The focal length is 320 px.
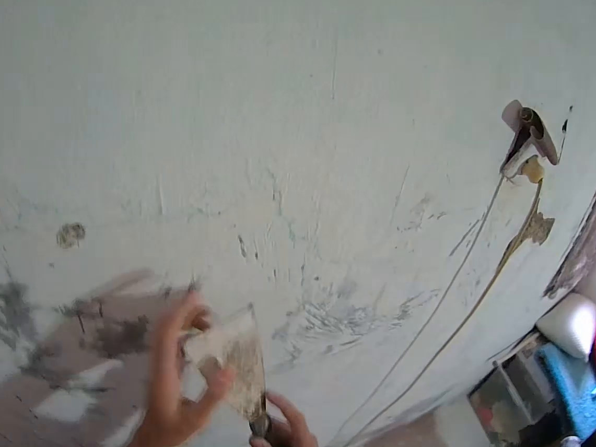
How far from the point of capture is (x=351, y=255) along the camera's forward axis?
0.355m

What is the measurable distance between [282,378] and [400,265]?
26.0 cm

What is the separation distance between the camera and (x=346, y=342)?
472 mm

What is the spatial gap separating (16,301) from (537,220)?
859 mm

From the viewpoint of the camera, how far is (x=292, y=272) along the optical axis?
1.107 ft

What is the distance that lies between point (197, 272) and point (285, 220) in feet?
0.314

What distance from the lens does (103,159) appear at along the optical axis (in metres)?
0.195

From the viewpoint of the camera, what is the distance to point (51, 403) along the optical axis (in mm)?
325

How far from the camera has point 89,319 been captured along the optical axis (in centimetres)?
27.1

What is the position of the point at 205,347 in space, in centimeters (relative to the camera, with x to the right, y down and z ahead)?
(-7.7, 10.6, 25.3)

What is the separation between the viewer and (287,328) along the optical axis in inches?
15.49

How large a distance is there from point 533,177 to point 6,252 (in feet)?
2.036

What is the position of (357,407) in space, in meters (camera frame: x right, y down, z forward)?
(0.176, 0.482, 0.747)

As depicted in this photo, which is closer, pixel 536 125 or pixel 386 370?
pixel 536 125

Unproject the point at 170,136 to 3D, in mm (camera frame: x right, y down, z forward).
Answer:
(-88, -63, 209)

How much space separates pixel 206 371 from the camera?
0.823 feet

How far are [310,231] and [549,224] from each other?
2.147ft

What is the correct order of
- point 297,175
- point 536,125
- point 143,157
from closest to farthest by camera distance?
point 143,157 → point 297,175 → point 536,125

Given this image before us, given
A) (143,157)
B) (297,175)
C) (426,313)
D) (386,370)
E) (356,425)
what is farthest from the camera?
(356,425)

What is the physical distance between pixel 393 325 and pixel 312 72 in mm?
419

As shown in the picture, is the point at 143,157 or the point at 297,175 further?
the point at 297,175

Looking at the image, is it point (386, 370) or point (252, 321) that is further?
point (386, 370)

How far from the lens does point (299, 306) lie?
37.5 cm
